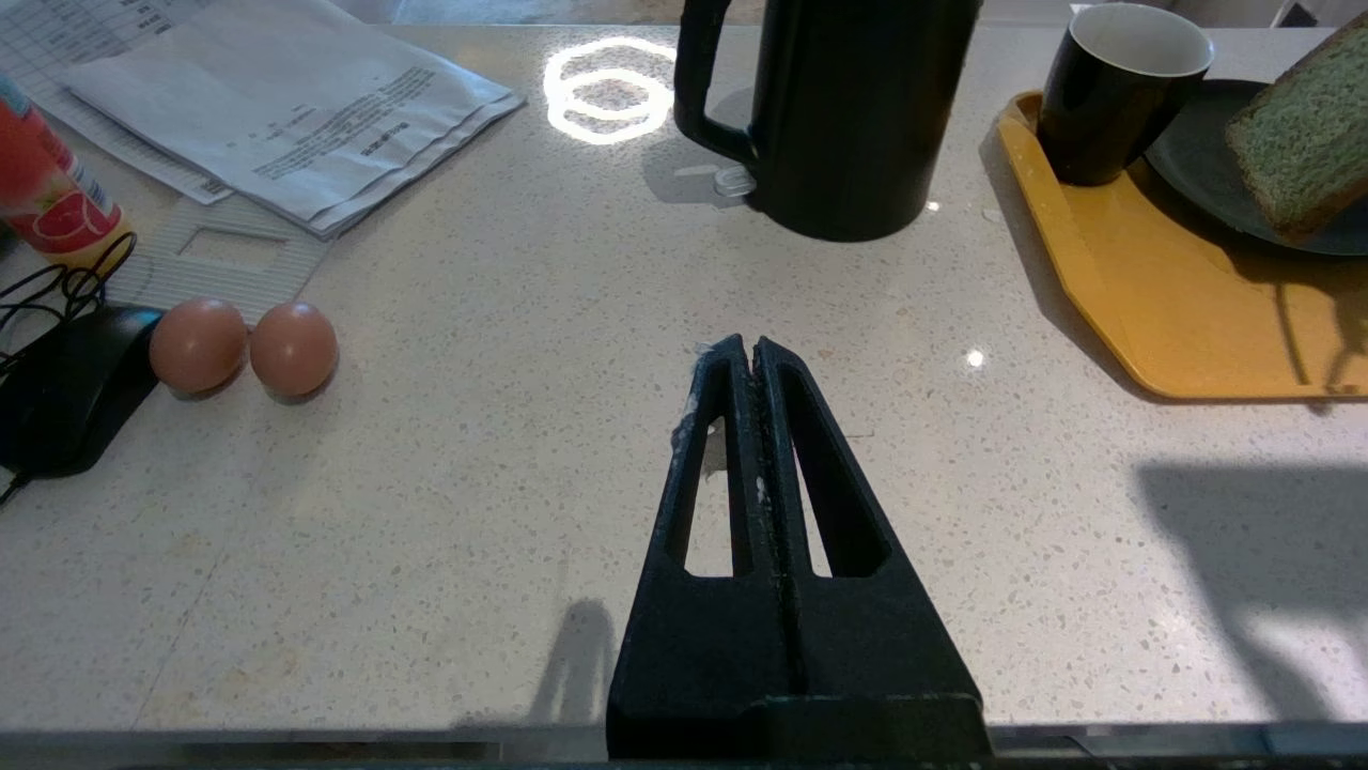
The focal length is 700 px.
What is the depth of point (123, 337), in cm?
39.9
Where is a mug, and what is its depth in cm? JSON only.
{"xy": [1147, 51], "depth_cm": 48.5}
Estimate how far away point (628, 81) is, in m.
0.592
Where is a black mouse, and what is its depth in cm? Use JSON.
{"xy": [78, 383], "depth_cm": 38.2}
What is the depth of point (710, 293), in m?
0.457
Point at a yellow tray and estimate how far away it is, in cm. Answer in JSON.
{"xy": [1227, 317], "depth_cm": 44.8}
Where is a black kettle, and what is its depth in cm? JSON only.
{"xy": [861, 57], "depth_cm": 38.3}
